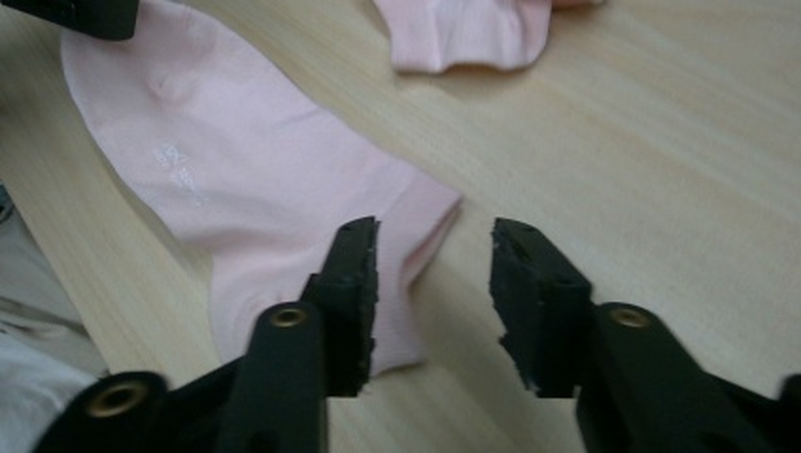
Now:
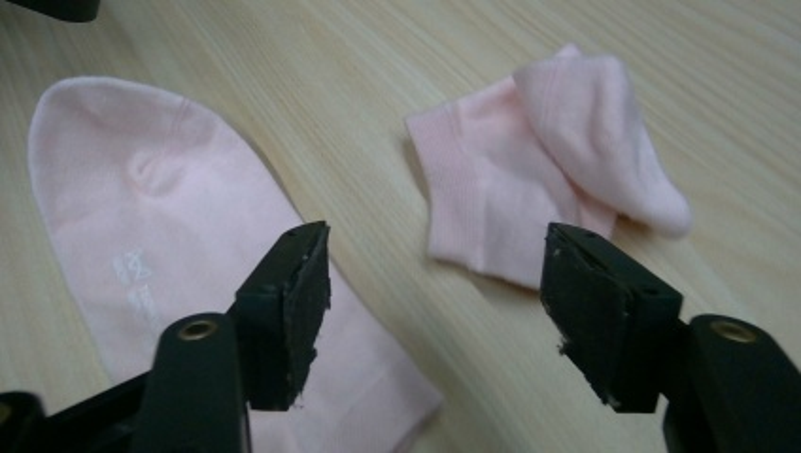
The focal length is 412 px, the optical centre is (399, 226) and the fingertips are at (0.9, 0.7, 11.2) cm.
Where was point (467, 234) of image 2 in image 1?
[423, 46]
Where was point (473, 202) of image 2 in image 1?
[424, 19]
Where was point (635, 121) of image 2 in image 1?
out of view
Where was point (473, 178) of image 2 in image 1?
[422, 4]
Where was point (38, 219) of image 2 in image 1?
[81, 120]
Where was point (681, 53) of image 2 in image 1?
out of view
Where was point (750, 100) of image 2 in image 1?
out of view
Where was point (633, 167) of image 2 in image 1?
out of view
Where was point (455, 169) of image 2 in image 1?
[406, 3]
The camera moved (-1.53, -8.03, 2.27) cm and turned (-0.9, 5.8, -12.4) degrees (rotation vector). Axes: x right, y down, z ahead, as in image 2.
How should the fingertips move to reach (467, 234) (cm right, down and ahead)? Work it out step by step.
In image 1: (423, 46)
Lens distortion: small
Without the rotation = (423, 46) rotated by (0.9, -5.8, 12.4) degrees = (420, 44)
Parallax in y = 44 − 234 = -190 px
Pixels from centre = 44 − 226 = -182 px
Depth = (focal length × move down − pixels from centre × move ahead) ÷ parallax = (412 × (-8.03) − (-182) × 2.27) ÷ (-190) = (-3308.36 − (-413.14)) ÷ (-190) = -2895.22 ÷ (-190) = 15.2 cm
Right of the camera = (x − centre x) × depth ÷ focal length = (467 − 399) × 15.2 ÷ 412 = 2.5 cm
Down from the camera = (y − centre y) × depth ÷ focal length = (234 − 226) × 15.2 ÷ 412 = 0.3 cm
From the fingertips = (right, down, depth) − fingertips = (2.5, 0.3, 15.2) − (0.9, 0.7, 11.2) = (1.6, -0.4, 4.0) cm
Between the fingers? no
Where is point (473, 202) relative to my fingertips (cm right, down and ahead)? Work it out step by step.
In image 1: (424, 19)
Lens distortion: small
Without the rotation = (424, 19) rotated by (0.9, -5.8, 12.4) degrees = (427, 18)
Parallax in y = 18 − 202 = -184 px
Pixels from centre = 18 − 226 = -208 px
Depth = (focal length × move down − pixels from centre × move ahead) ÷ parallax = (412 × (-8.03) − (-208) × 2.27) ÷ (-184) = (-3308.36 − (-472.16)) ÷ (-184) = -2836.2 ÷ (-184) = 15.4 cm
Right of the camera = (x − centre x) × depth ÷ focal length = (473 − 399) × 15.4 ÷ 412 = 2.8 cm
Down from the camera = (y − centre y) × depth ÷ focal length = (202 − 226) × 15.4 ÷ 412 = -0.9 cm
From the fingertips = (right, down, depth) − fingertips = (2.8, -0.9, 15.4) − (0.9, 0.7, 11.2) = (1.9, -1.6, 4.2) cm
Between the fingers? no
